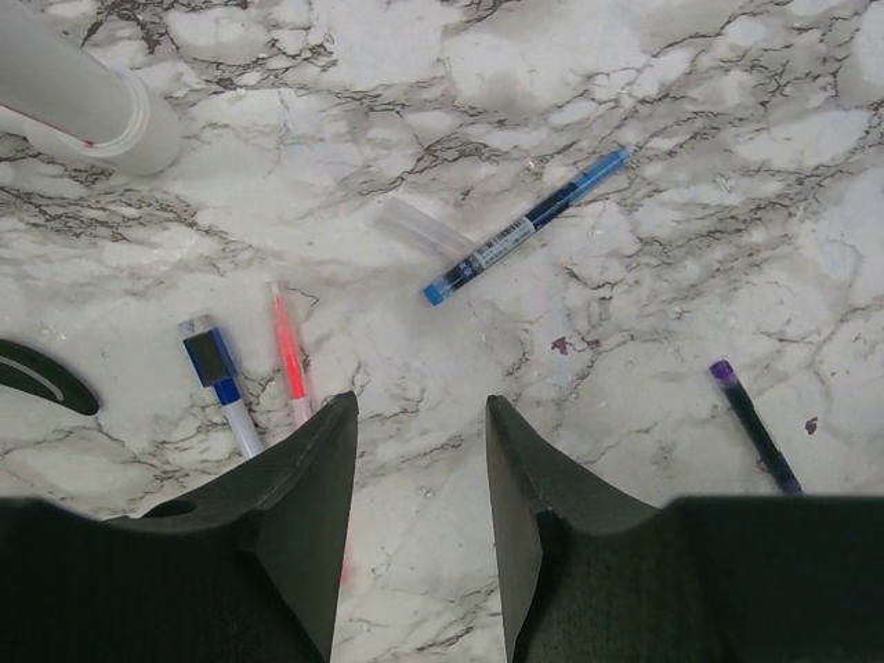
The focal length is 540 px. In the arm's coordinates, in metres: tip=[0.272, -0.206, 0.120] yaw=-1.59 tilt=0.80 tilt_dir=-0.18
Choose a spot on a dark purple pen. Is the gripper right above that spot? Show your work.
Dark purple pen: at (723, 372)
Spot straight below the gripper: (395, 359)
Error right in the picture: about 0.166 m
Error up in the picture: about -0.010 m
Picture right, in the arm's axes = (cos(yaw), sin(yaw)) = (cos(-1.59), sin(-1.59)) = (-0.019, -1.000)
Picture up, in the arm's axes = (-sin(yaw), cos(yaw)) = (1.000, -0.019)
Move = error right * picture right + error up * picture up = 0.166 * (-0.019, -1.000) + (-0.010) * (1.000, -0.019) = (-0.013, -0.166) m
Target = tip + move = (0.272, -0.206) + (-0.013, -0.166) = (0.259, -0.372) m
Length of the move = sqrt((-0.013)^2 + (-0.166)^2) = 0.167 m
Lined up (within 0.02 m)? 0.167 >= 0.02, so no
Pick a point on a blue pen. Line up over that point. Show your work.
Blue pen: at (609, 165)
Spot straight below the gripper: (395, 359)
Error right in the picture: about 0.098 m
Error up in the picture: about 0.090 m
Picture right, in the arm's axes = (cos(yaw), sin(yaw)) = (cos(-1.59), sin(-1.59)) = (-0.019, -1.000)
Picture up, in the arm's axes = (-sin(yaw), cos(yaw)) = (1.000, -0.019)
Move = error right * picture right + error up * picture up = 0.098 * (-0.019, -1.000) + 0.090 * (1.000, -0.019) = (0.088, -0.100) m
Target = tip + move = (0.272, -0.206) + (0.088, -0.100) = (0.360, -0.306) m
Length of the move = sqrt(0.088^2 + (-0.100)^2) = 0.133 m
Lined up before moving (within 0.02 m)? 0.133 >= 0.02, so no
